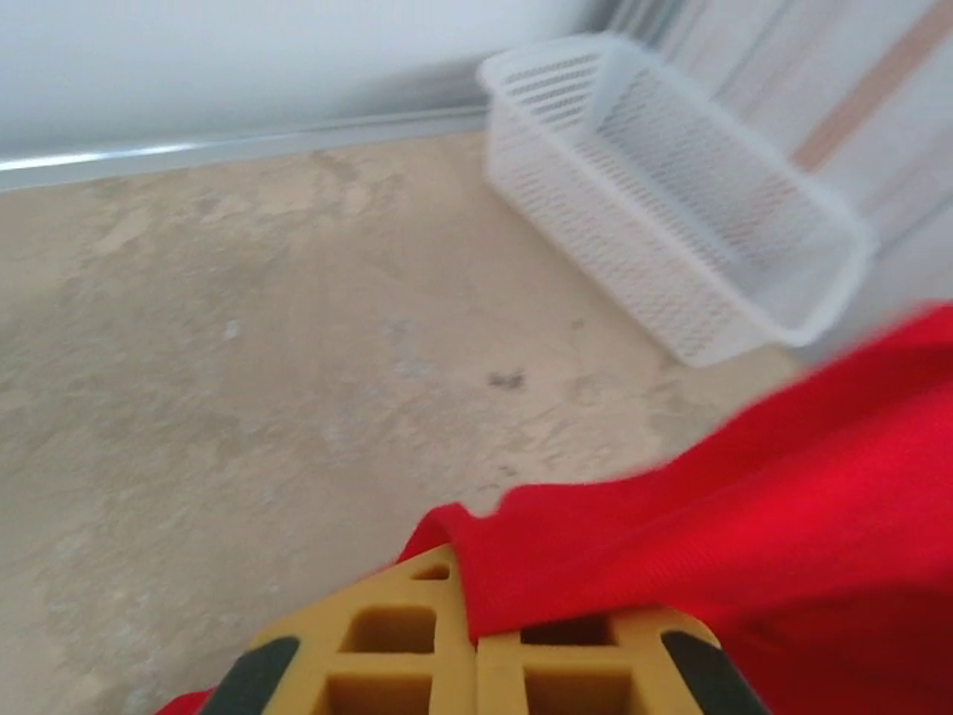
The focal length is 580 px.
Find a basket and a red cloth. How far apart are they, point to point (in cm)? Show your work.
Basket: at (722, 249), depth ≈ 63.6 cm
Red cloth: at (798, 532), depth ≈ 6.9 cm
Gap across the image ≈ 27.5 cm
Depth gap = 63.6 - 6.9 = 56.7 cm
Straight-line distance = √(gap across the image² + depth gap²) = √(27.5² + 56.7²) = 63.0 cm
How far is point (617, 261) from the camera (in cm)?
49.4
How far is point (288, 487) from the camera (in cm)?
33.8
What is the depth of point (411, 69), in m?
0.63
